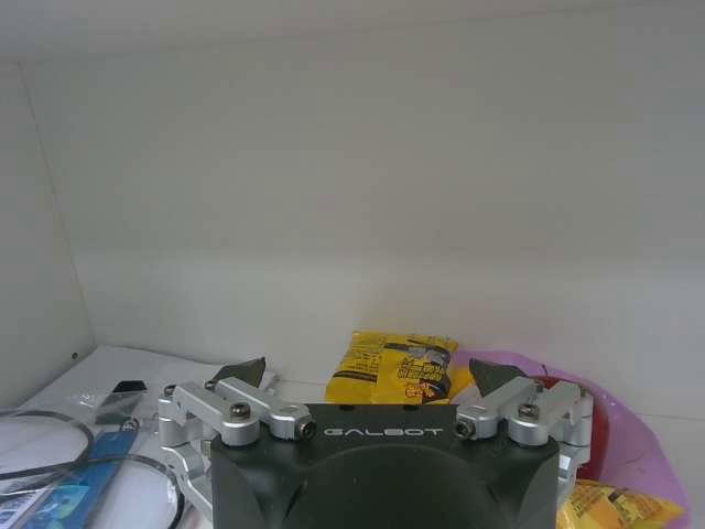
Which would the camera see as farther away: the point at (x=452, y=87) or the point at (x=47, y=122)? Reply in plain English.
The point at (x=47, y=122), it's more distant.
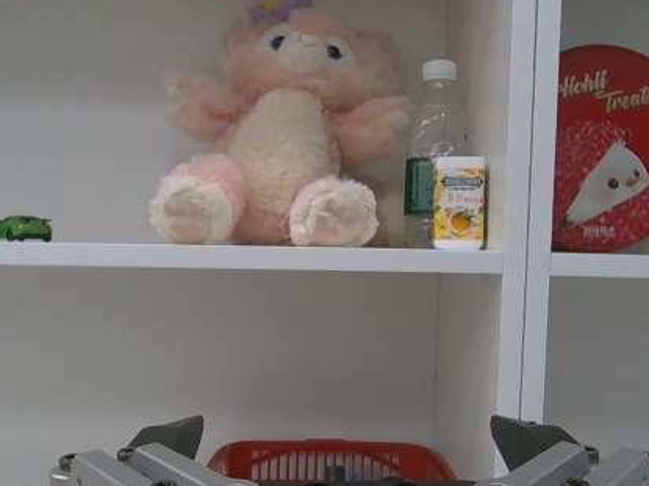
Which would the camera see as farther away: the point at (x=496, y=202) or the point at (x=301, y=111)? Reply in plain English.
The point at (x=301, y=111), it's more distant.
